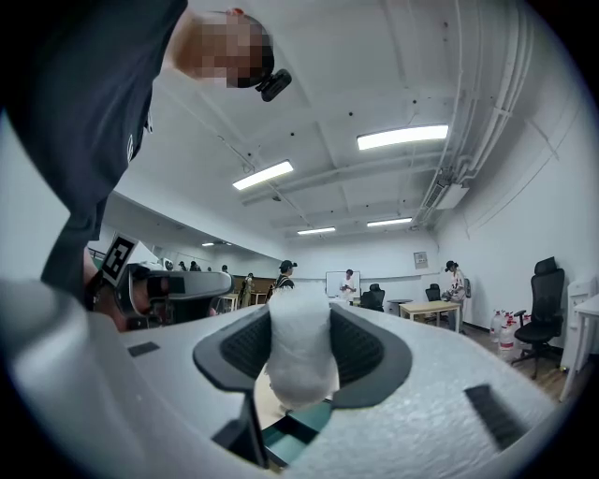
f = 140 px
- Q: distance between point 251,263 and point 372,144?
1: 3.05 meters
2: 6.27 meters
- 2
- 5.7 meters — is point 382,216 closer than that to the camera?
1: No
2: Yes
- 2
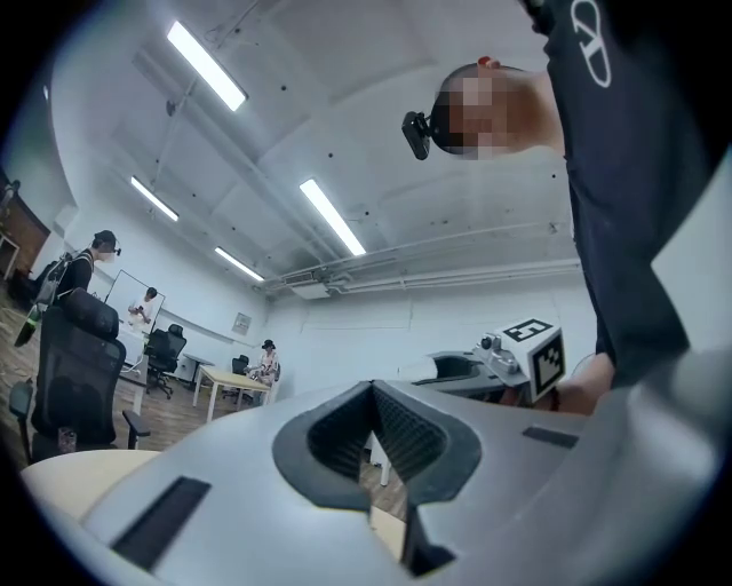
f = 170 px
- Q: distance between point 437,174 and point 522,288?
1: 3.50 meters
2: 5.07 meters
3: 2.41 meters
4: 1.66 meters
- 3
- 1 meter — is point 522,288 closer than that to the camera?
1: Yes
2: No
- 2
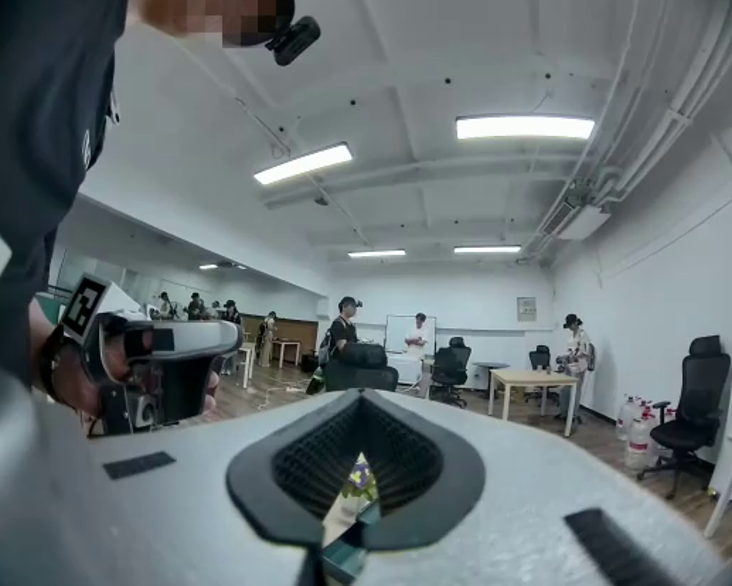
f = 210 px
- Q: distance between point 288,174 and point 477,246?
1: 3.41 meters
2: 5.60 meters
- 1
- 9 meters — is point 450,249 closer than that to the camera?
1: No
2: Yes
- 2
